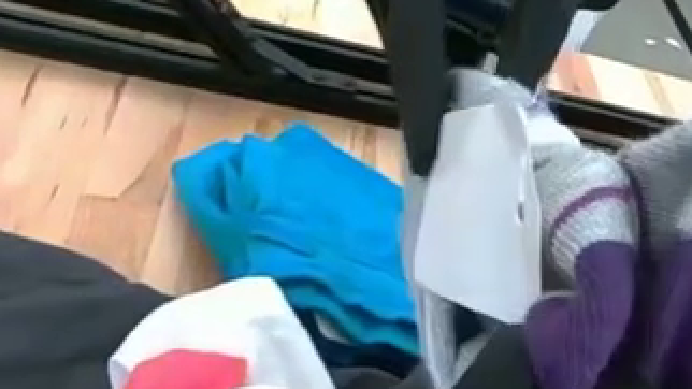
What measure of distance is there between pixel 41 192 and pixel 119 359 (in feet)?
0.640

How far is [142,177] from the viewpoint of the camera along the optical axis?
45.7cm

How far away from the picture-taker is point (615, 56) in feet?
7.218

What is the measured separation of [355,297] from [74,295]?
0.120 meters

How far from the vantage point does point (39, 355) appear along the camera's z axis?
0.301m

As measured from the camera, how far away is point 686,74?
7.319ft

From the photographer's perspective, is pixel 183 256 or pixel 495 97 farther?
pixel 183 256

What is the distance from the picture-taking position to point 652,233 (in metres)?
0.092

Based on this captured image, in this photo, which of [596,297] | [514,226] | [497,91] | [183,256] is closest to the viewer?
[596,297]

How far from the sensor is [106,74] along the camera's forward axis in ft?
1.695

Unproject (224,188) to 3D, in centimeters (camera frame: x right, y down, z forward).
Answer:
(-6.6, -0.3, 41.4)

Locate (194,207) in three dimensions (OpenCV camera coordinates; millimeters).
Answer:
(-82, 8, 413)

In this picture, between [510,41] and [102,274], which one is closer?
[510,41]

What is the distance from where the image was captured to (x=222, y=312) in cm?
28.7

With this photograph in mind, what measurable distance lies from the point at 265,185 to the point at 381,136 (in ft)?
0.545

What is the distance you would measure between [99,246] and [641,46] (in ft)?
7.467

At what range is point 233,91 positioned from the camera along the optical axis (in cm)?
52.5

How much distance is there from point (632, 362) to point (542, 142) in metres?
0.041

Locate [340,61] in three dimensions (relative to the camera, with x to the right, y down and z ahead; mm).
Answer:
(-1, -102, 556)

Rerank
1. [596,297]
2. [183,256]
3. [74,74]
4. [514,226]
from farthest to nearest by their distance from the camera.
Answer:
[74,74] → [183,256] → [514,226] → [596,297]

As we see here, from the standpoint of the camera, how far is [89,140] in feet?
1.540

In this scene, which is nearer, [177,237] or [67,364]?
[67,364]

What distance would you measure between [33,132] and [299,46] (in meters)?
0.192
